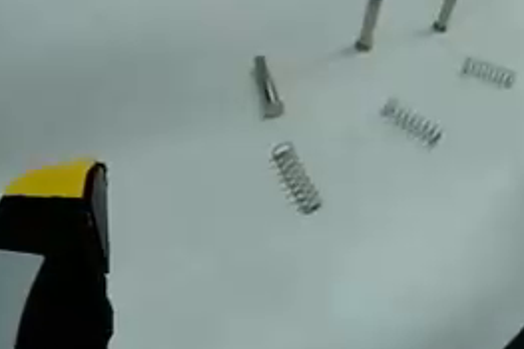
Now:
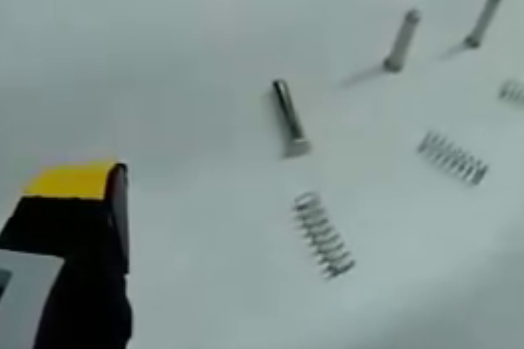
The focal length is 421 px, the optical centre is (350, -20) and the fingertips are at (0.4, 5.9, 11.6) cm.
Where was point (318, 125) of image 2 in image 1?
[292, 93]
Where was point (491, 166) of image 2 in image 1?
[448, 129]
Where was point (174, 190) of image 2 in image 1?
[162, 154]
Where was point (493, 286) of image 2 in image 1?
[447, 229]
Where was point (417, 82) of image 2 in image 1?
[385, 60]
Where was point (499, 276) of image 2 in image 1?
[454, 224]
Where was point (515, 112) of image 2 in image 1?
[475, 86]
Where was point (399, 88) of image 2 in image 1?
[368, 65]
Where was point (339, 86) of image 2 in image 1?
[314, 64]
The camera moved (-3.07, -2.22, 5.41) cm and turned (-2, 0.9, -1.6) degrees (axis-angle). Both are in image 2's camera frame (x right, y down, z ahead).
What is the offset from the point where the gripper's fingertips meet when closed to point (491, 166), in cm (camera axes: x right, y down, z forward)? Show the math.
Match in image 1: (448, 129)
Lens distortion: too large to triangulate
Depth by eye ≈ 27.9 cm
Right of the camera ≈ 10.5 cm
Down from the camera ≈ 13.8 cm
From the fingertips = (right, down, depth) - fingertips = (10.5, 13.8, 27.9) - (0.4, 5.9, 11.6) = (10.1, 7.9, 16.3) cm
Between the fingers? no
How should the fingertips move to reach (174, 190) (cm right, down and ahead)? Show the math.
Match in image 1: (162, 154)
Lens distortion: too large to triangulate
Depth by eye ≈ 21.7 cm
Right of the camera ≈ -10.7 cm
Down from the camera ≈ 12.7 cm
From the fingertips = (right, down, depth) - fingertips = (-10.7, 12.7, 21.7) - (0.4, 5.9, 11.6) = (-11.1, 6.8, 10.1) cm
Between the fingers? no
